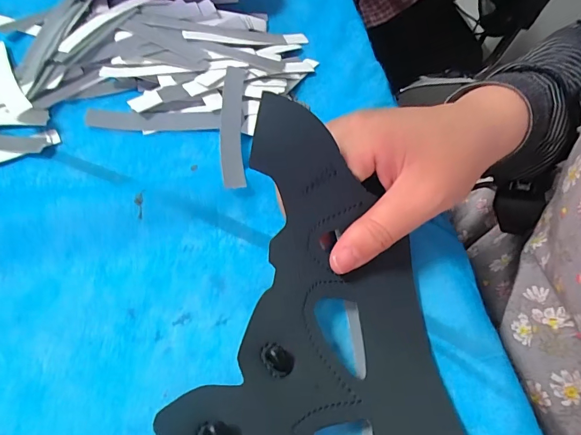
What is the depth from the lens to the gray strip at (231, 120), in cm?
26.6
